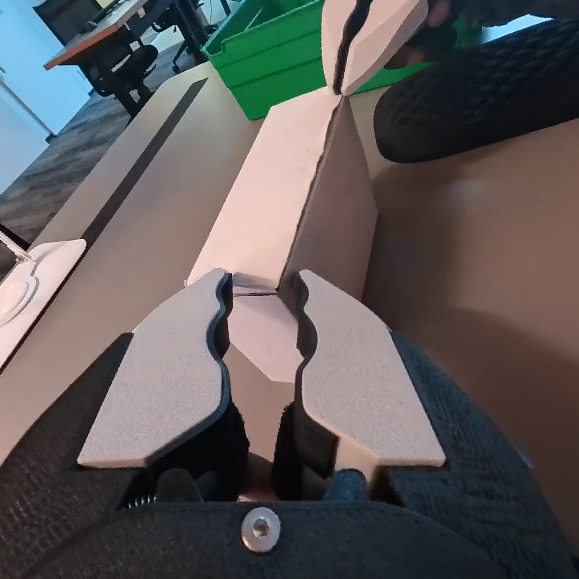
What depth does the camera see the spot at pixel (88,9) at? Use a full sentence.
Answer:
In this image, the depth of the spot at pixel (88,9) is roughly 2585 mm.
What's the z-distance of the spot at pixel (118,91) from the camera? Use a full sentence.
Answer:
In this image, the depth of the spot at pixel (118,91) is roughly 2256 mm.
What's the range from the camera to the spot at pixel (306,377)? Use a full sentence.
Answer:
The range from the camera to the spot at pixel (306,377) is 80 mm.
